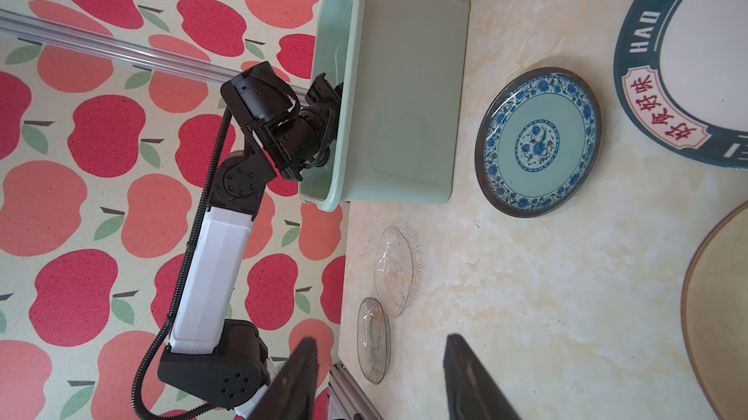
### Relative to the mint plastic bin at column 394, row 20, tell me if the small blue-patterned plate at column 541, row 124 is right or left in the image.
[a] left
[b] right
[b]

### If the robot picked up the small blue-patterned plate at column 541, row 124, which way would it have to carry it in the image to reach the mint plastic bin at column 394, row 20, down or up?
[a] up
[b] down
[a]

